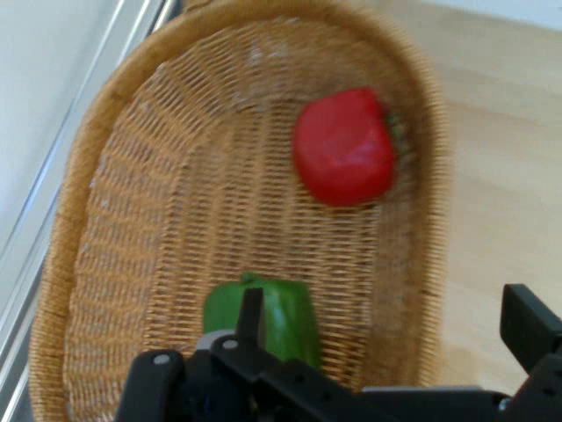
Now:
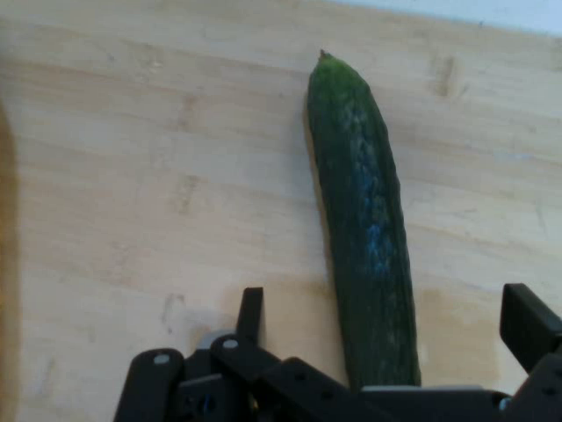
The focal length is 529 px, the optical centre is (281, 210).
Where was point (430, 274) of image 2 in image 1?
out of view
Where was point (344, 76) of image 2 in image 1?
out of view
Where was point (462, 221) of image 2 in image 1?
out of view
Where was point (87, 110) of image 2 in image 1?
[494, 147]
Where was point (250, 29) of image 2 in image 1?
out of view
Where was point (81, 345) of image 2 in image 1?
[478, 352]
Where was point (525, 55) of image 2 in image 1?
out of view
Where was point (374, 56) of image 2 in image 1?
out of view
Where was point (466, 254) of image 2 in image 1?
out of view
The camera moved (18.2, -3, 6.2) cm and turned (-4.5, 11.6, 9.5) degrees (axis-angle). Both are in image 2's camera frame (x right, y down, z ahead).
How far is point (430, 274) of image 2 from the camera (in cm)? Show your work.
Same point in image 1: out of view, so can't triangulate
Depth by eye ≈ 28.8 cm
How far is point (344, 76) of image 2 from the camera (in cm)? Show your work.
Same point in image 1: out of view, so can't triangulate
Depth by eye ≈ 28.0 cm
